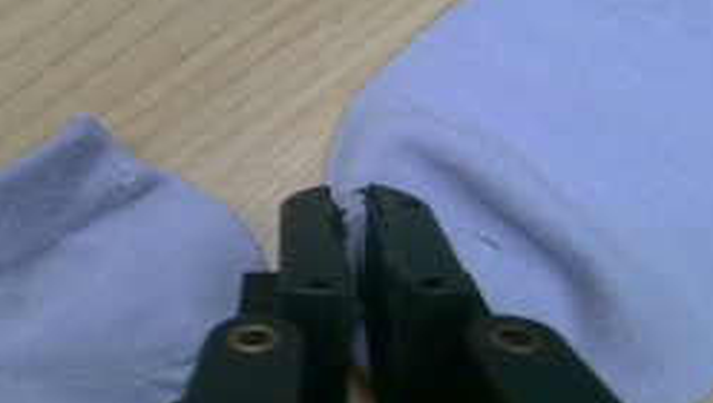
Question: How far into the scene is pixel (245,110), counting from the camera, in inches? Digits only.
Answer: 5.0

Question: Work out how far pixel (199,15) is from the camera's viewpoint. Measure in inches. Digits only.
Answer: 5.3

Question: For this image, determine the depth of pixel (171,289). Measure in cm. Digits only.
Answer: 9.8

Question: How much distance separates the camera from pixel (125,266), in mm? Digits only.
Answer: 105

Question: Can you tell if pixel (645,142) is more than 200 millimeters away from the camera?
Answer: No.

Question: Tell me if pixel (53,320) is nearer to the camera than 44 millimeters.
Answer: No.

